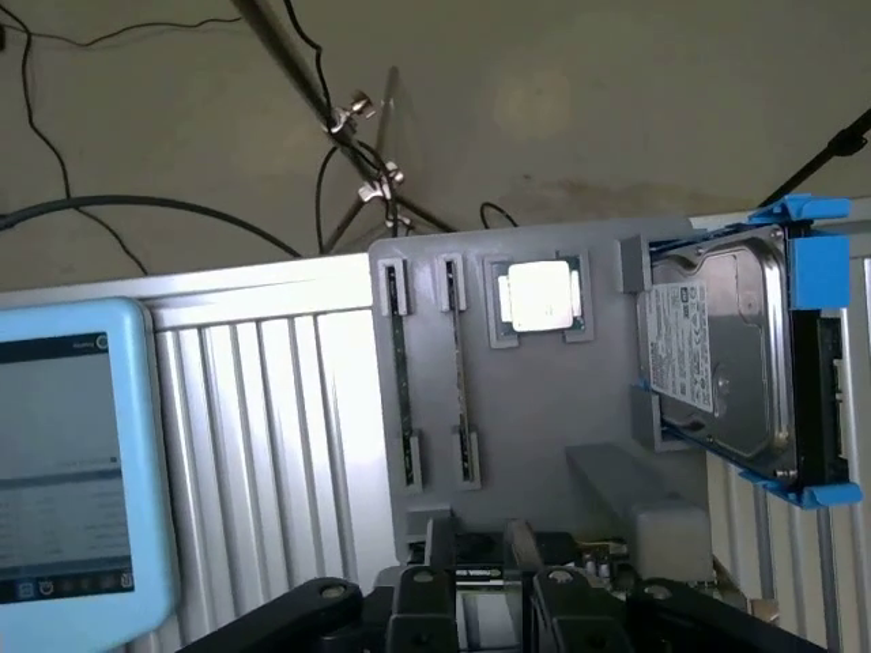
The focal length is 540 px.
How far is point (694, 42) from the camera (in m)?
1.175
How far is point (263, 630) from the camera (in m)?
0.081
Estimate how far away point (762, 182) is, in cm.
117.4
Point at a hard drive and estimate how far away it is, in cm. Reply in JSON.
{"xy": [717, 325], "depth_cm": 23.5}
